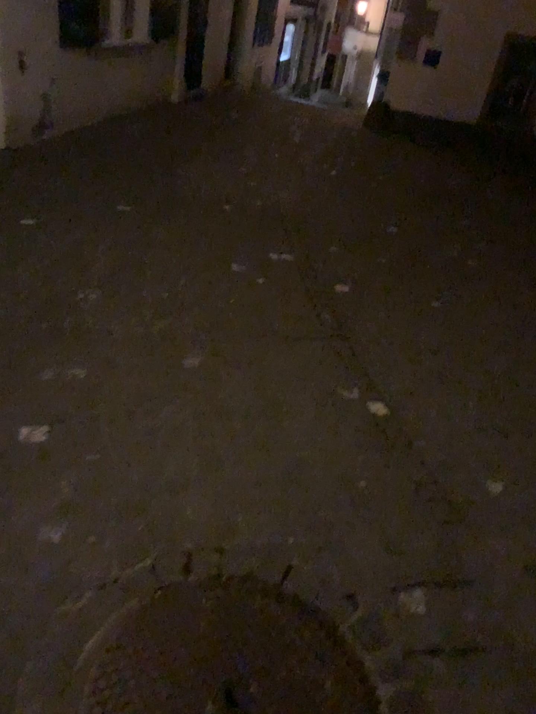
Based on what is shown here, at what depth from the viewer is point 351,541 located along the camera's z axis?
1954 millimetres

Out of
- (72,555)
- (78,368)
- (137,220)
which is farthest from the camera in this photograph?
(137,220)

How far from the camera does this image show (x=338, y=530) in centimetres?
199

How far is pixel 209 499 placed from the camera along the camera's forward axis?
2029 mm

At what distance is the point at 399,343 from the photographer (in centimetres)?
342

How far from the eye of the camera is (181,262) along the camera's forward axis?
402 cm

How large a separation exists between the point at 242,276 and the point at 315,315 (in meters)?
0.65

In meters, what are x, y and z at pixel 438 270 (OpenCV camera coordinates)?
(1.33, -0.61, 4.59)

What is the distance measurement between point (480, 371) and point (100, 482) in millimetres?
2109

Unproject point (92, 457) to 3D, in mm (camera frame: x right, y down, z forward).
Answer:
(-633, 392, 2139)

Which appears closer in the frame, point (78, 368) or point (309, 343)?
point (78, 368)

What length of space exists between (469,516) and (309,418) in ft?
2.49

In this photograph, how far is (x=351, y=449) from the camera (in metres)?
2.43

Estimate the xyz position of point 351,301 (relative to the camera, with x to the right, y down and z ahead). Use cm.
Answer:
(56, -32, 389)

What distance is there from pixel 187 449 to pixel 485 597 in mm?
1140

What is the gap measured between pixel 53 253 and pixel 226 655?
2.94m

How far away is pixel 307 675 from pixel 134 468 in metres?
0.94

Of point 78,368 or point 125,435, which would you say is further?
point 78,368

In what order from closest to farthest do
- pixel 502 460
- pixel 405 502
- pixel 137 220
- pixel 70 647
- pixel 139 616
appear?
pixel 70 647, pixel 139 616, pixel 405 502, pixel 502 460, pixel 137 220

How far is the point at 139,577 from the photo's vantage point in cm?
168

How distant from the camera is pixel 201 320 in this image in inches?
130

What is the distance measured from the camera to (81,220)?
4.34 meters

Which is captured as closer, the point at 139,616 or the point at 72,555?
the point at 139,616
